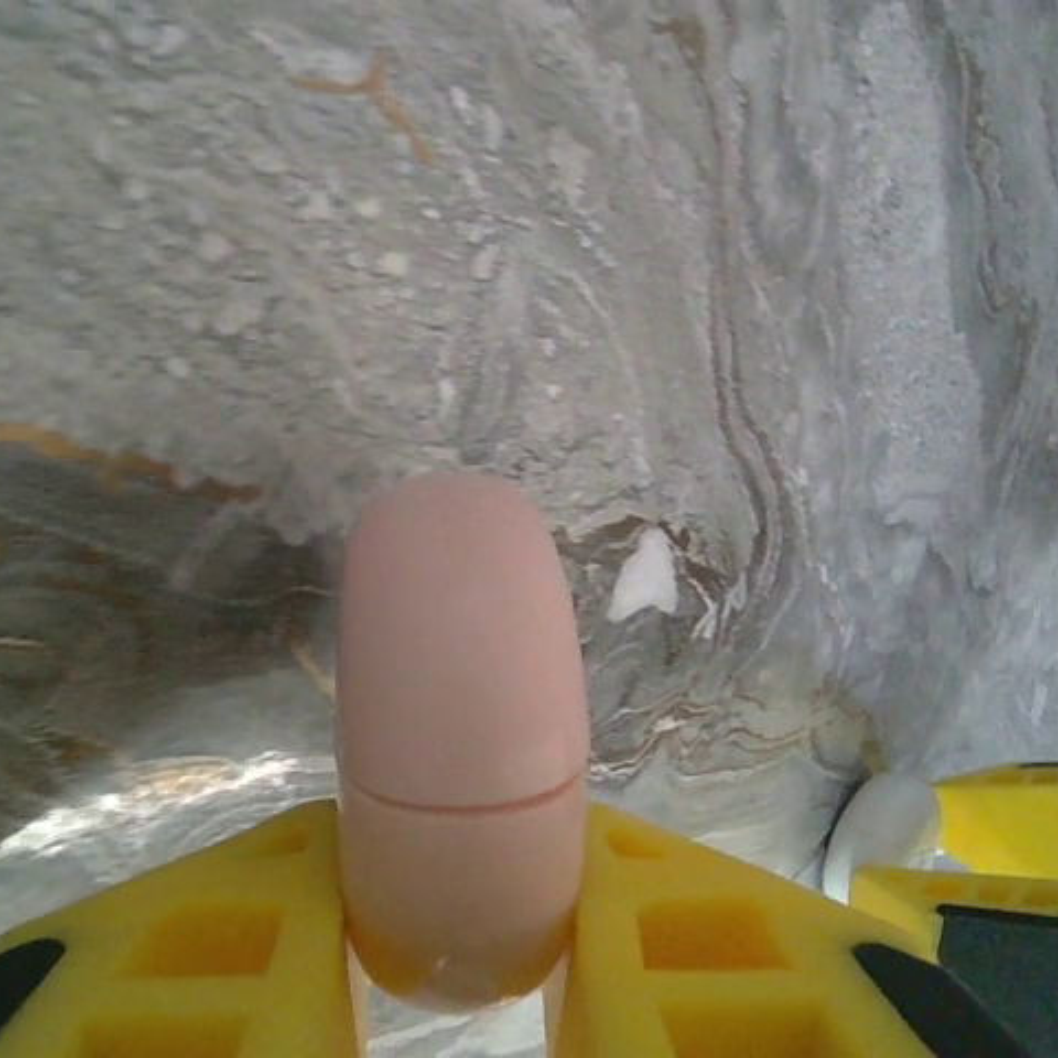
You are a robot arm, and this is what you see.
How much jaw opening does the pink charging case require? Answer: 20 millimeters
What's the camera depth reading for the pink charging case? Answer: 65 millimeters
